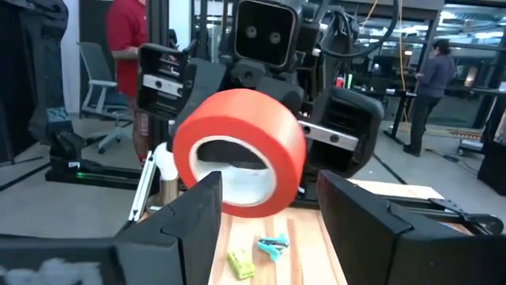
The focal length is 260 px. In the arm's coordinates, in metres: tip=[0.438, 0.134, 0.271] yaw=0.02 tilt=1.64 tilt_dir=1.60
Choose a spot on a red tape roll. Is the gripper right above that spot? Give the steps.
Red tape roll: pixel (239, 117)
Spot straight below the gripper: (276, 185)
Offset right in the picture ≈ -0.017 m
Offset up in the picture ≈ 0.004 m
Picture right, in the arm's axes = (cos(yaw), sin(yaw)) = (cos(0.02), sin(0.02)) = (1.000, 0.020)
Picture up, in the arm's axes = (-sin(yaw), cos(yaw)) = (-0.020, 1.000)
Move = offset right · picture right + offset up · picture up = -0.017 · (1.000, 0.020) + 0.004 · (-0.020, 1.000) = (-0.017, 0.004) m
New position = tip + move = (0.438, 0.134) + (-0.017, 0.004) = (0.421, 0.138) m
Length of the move = √((-0.017)² + 0.004²) = 0.017 m
Lined up (within 0.02 m)? 0.017 < 0.02, so yes
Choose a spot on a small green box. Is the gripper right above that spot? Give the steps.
Small green box: pixel (243, 266)
Spot straight below the gripper: (276, 185)
Offset right in the picture ≈ -0.013 m
Offset up in the picture ≈ 0.236 m (measured parallel to the ground, though from here the point appears below the landing spot)
Picture right, in the arm's axes = (cos(yaw), sin(yaw)) = (cos(0.02), sin(0.02)) = (1.000, 0.020)
Picture up, in the arm's axes = (-sin(yaw), cos(yaw)) = (-0.020, 1.000)
Move = offset right · picture right + offset up · picture up = -0.013 · (1.000, 0.020) + 0.236 · (-0.020, 1.000) = (-0.018, 0.236) m
New position = tip + move = (0.438, 0.134) + (-0.018, 0.236) = (0.420, 0.370) m
Length of the move = √((-0.018)² + 0.236²) = 0.237 m
Lined up (within 0.02 m)? 0.237 ≥ 0.02, so no
